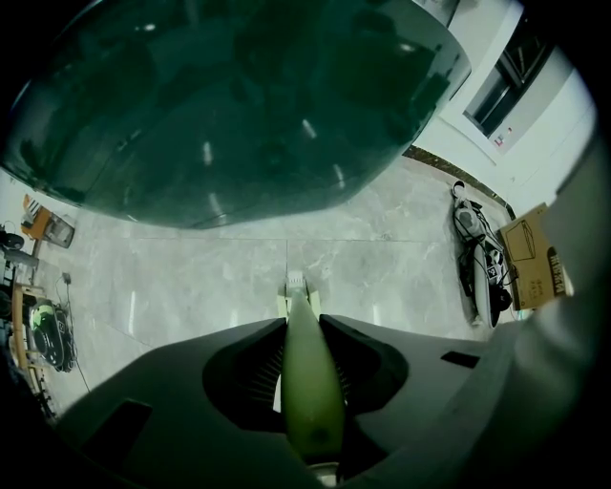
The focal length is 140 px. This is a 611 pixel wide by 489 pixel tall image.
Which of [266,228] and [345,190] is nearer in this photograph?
[345,190]

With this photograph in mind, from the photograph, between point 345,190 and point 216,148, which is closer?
point 216,148

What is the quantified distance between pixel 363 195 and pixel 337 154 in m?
0.376

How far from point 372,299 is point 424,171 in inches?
35.94

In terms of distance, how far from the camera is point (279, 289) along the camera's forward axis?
41.4cm

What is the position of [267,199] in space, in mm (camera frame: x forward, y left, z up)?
(358, 97, 119)

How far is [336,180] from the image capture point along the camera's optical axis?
332 millimetres

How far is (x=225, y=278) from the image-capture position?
419 mm

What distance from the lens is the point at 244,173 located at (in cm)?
24.0

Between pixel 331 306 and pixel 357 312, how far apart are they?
89 mm

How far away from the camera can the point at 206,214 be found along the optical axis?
0.353 meters

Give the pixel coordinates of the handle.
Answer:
[307, 373]

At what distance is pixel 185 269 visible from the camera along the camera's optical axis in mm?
411

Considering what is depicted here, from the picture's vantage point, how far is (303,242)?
1.567ft

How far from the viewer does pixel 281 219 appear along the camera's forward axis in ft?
1.636

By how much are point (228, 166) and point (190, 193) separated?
11.8cm

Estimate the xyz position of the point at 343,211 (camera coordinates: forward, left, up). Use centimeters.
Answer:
(52.9, -14.3, 12.7)

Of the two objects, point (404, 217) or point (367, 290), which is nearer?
point (367, 290)
